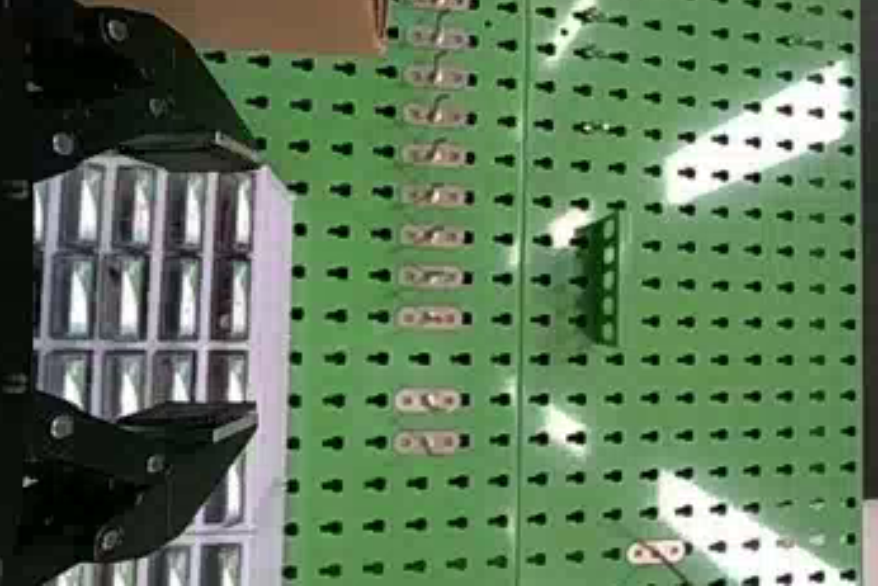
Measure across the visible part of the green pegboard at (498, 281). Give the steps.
Physical size ≈ 84.8 cm
Edges: (295, 281), (858, 281)
Apparent size = 858 - 295 = 563 px
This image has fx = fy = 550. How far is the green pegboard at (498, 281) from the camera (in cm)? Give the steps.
Distance from the camera = focal length * physical size / apparent size = 550 * 84.8 / 563 = 82.8 cm
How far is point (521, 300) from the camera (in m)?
0.769
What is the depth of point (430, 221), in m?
0.754
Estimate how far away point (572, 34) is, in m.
0.801
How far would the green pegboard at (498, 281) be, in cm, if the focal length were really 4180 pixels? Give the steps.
Distance from the camera = focal length * physical size / apparent size = 4180 * 84.8 / 563 = 629.6 cm
